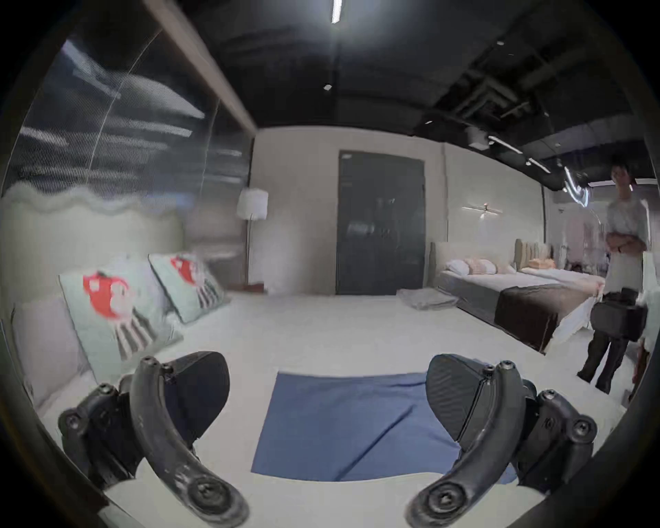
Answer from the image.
Which sits closer to the camera, the point at (181, 332) or the point at (296, 266), in this frame?
A. the point at (296, 266)
B. the point at (181, 332)
Answer: B.
Is the point at (337, 137) nearer the camera than the point at (234, 105), or is it the reverse?
A. the point at (234, 105)
B. the point at (337, 137)
Answer: A.
In this picture, how far from the camera is the point at (451, 266)?
A. 395cm
B. 258cm
Answer: B.
I want to know how far the point at (343, 284) is from the camera.
A. 198cm
B. 294cm
Answer: B.
